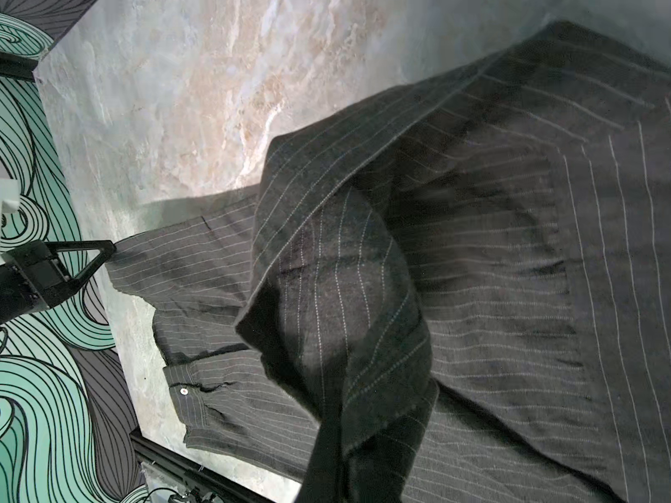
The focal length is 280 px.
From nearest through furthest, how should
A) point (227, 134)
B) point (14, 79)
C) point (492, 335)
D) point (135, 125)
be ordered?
point (492, 335)
point (227, 134)
point (135, 125)
point (14, 79)

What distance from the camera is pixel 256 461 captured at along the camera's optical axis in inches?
17.15

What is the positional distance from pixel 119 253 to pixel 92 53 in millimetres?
280

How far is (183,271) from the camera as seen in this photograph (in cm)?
38.4

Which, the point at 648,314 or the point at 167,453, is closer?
the point at 648,314

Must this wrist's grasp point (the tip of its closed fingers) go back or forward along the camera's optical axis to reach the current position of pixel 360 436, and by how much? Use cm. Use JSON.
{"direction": "back", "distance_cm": 2.2}

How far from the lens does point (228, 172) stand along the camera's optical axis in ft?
1.102

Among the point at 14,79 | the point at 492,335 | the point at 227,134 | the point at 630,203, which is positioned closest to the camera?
the point at 630,203

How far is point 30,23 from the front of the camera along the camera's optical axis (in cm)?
45.5

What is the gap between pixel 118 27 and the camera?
38.0 centimetres

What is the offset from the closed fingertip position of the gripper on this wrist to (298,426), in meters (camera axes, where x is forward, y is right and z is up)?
(0.271, -0.048, -0.161)

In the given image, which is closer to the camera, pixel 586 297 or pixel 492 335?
pixel 586 297

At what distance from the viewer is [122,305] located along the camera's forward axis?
1.813 ft

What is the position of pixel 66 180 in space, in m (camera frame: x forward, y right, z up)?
(0.554, -0.517, 0.128)

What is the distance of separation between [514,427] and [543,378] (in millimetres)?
51

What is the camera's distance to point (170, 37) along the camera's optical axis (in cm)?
33.6

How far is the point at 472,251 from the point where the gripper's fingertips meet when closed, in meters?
0.166

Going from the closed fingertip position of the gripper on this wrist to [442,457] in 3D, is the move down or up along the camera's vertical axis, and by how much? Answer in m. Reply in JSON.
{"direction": "down", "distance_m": 0.137}

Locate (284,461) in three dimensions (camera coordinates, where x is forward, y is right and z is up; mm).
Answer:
(405, -72, -279)

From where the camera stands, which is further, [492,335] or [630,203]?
[492,335]

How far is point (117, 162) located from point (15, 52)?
12.40 inches

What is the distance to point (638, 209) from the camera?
16.6 cm

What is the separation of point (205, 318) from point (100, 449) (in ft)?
1.659

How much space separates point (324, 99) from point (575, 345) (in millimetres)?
273

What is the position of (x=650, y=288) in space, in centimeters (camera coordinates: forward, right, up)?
(17.3, 19.9, -2.2)

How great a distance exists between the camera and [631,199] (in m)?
0.166

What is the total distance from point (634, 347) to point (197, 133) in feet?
1.470
